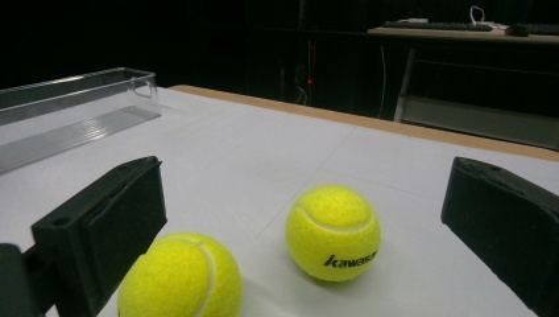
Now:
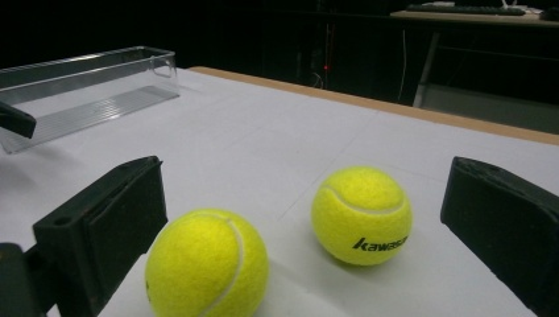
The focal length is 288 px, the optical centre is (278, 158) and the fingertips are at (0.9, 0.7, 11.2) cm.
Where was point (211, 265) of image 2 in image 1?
[182, 289]
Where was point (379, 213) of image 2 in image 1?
[347, 230]
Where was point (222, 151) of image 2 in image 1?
[202, 170]
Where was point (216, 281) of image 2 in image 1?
[187, 306]
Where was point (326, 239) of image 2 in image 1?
[299, 257]
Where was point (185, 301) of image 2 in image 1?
out of view
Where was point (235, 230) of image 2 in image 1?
[206, 253]
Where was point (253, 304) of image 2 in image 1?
out of view
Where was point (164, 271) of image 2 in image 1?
[134, 298]
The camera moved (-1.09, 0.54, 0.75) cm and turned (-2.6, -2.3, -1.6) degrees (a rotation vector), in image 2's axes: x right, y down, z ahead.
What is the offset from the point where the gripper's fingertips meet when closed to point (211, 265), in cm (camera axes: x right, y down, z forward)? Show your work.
Same point in image 1: (182, 289)
Lens distortion: small
Without the rotation = (182, 289) rotated by (2.6, 2.3, 1.6) degrees = (193, 270)
Parallax in x = 193 − 211 = -18 px
Pixels from centre = 193 − 278 = -85 px
Depth = (focal length × move right − pixels from centre × move ahead) ÷ parallax = (288 × (-1.09) − (-85) × 0.75) ÷ (-18) = (-313.92 − (-63.75)) ÷ (-18) = -250.17 ÷ (-18) = 13.9 cm
Right of the camera = (x − centre x) × depth ÷ focal length = (211 − 278) × 13.9 ÷ 288 = -3.2 cm
Down from the camera = (y − centre y) × depth ÷ focal length = (265 − 158) × 13.9 ÷ 288 = 5.2 cm
From the fingertips = (right, down, depth) − fingertips = (-3.2, 5.2, 13.9) − (0.9, 0.7, 11.2) = (-4.1, 4.5, 2.7) cm
Is that point where the fingertips would close? no
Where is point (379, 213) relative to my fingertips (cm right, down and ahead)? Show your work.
Same point in image 1: (347, 230)
Lens distortion: small
Without the rotation = (347, 230) rotated by (2.6, 2.3, 1.6) degrees = (357, 219)
Parallax in x = 357 − 379 = -22 px
Pixels from centre = 357 − 278 = 79 px
Depth = (focal length × move right − pixels from centre × move ahead) ÷ parallax = (288 × (-1.09) − 79 × 0.75) ÷ (-22) = (-313.92 − 59.25) ÷ (-22) = -373.17 ÷ (-22) = 17.0 cm
Right of the camera = (x − centre x) × depth ÷ focal length = (379 − 278) × 17.0 ÷ 288 = 6.0 cm
Down from the camera = (y − centre y) × depth ÷ focal length = (213 − 158) × 17.0 ÷ 288 = 3.2 cm
From the fingertips = (right, down, depth) − fingertips = (6.0, 3.2, 17.0) − (0.9, 0.7, 11.2) = (5.1, 2.5, 5.8) cm
Is that point where the fingertips would close? no
